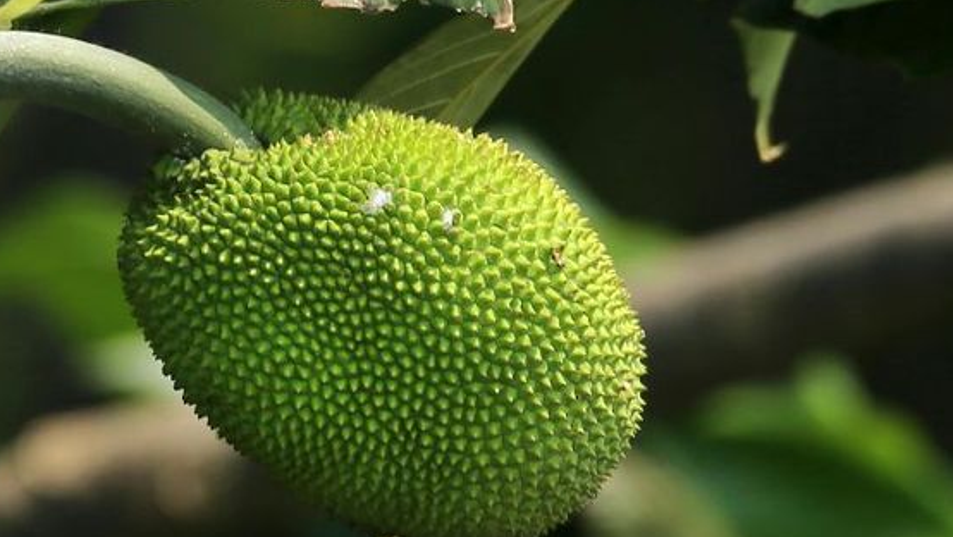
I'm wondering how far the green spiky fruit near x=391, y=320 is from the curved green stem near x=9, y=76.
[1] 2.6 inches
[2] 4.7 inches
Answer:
2
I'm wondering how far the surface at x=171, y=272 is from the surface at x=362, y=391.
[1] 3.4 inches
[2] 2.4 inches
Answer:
2
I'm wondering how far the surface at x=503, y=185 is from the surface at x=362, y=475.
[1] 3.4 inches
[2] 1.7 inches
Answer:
1
